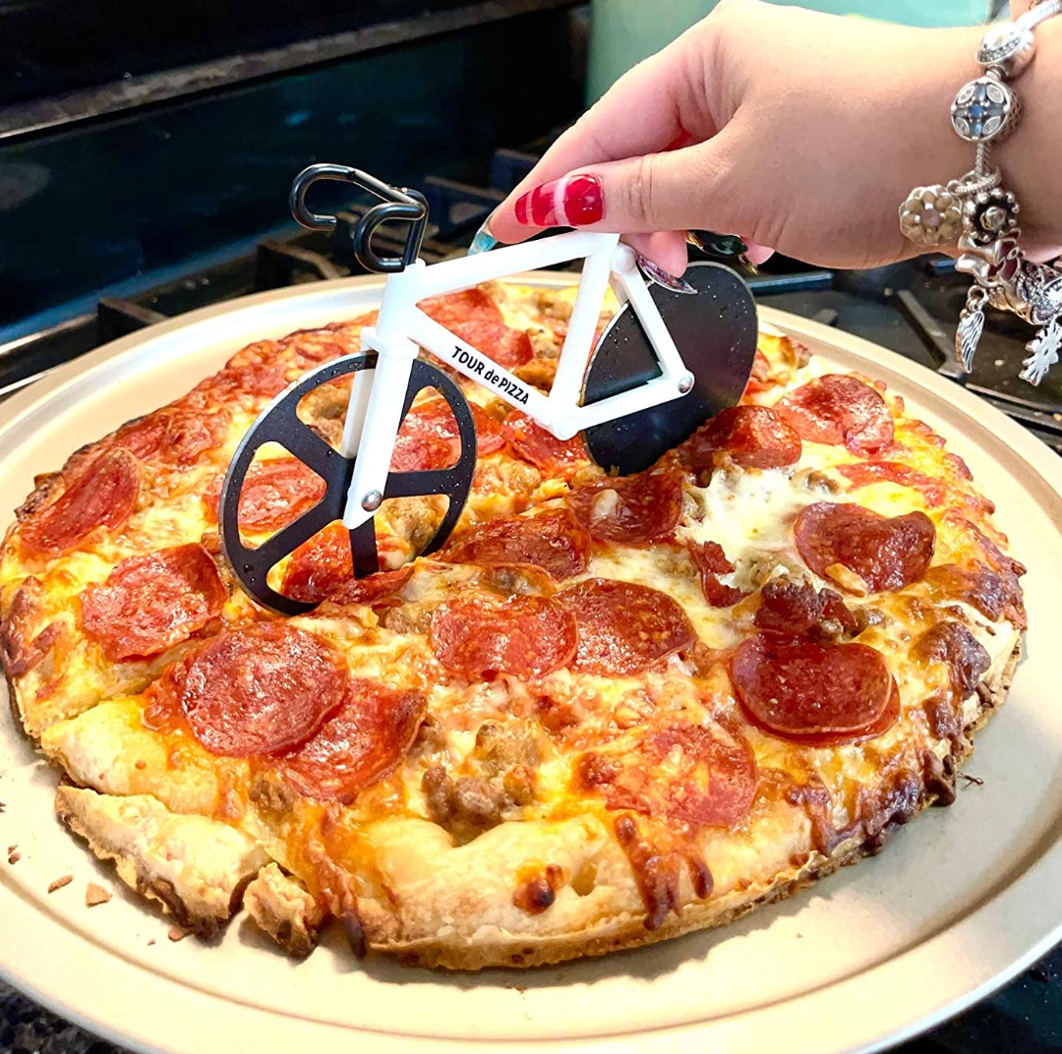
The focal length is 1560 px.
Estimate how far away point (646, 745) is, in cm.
38.5
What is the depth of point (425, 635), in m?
0.408
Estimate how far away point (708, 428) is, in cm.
50.3
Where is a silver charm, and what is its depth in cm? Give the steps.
Pixel: (970, 328)
Endpoints: (964, 372), (978, 285)
Apparent size = √((978 - 964)² + (372 - 285)²) = 88 px
Physical size ≈ 2.1 cm
Depth = focal length × physical size / apparent size = 1560 × 2.1 / 88 = 37.2 cm
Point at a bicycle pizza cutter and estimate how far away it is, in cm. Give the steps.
Pixel: (583, 389)
Endpoints: (230, 462), (748, 296)
Apparent size = √((748 - 230)² + (462 - 296)²) = 544 px
Physical size ≈ 15.3 cm
Depth = focal length × physical size / apparent size = 1560 × 15.3 / 544 = 43.9 cm
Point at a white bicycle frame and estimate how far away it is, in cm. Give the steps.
Pixel: (480, 369)
Endpoints: (349, 407), (652, 298)
Apparent size = √((652 - 349)² + (407 - 298)²) = 322 px
Physical size ≈ 8.7 cm
Depth = focal length × physical size / apparent size = 1560 × 8.7 / 322 = 42.1 cm
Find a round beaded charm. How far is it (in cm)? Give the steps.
Pixel: (930, 215)
Endpoints: (900, 216), (961, 215)
Apparent size = √((961 - 900)² + (216 - 215)²) = 61 px
Physical size ≈ 1.4 cm
Depth = focal length × physical size / apparent size = 1560 × 1.4 / 61 = 35.8 cm
